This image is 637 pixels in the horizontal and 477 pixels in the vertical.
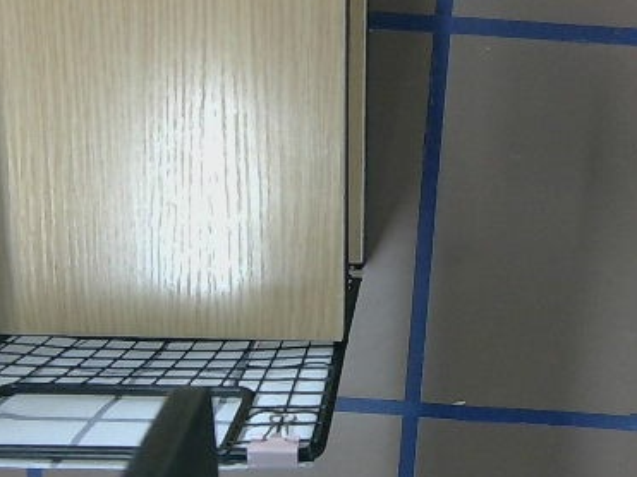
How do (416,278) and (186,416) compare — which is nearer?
(186,416)

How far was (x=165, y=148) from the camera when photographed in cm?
42.3

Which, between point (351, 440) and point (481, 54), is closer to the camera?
point (481, 54)

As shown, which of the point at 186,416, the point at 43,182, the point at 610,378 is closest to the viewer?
the point at 186,416

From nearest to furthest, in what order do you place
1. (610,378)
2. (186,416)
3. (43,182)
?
(186,416) → (43,182) → (610,378)

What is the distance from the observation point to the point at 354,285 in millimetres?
478

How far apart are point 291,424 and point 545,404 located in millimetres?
201

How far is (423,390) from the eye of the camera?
0.488 m

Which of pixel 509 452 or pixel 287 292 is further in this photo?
pixel 509 452

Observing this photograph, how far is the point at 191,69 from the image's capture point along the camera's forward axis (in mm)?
418

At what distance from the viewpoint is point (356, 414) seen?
49.3 centimetres

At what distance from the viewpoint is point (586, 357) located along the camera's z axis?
1.562 ft

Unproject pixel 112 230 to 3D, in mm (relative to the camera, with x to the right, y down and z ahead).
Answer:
(-108, -4, 432)

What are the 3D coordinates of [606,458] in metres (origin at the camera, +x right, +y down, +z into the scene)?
(0.179, 0.137, 0.484)

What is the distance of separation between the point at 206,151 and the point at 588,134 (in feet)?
0.723

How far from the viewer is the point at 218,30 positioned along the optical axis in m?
0.420

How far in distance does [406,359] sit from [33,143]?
0.244 meters

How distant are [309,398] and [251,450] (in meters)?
0.060

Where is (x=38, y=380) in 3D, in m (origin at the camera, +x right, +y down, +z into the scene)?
(-0.139, 0.071, 0.414)

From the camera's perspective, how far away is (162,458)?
0.122 meters

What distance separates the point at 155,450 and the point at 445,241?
0.363m

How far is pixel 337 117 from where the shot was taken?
438mm

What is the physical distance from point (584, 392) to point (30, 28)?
375 mm
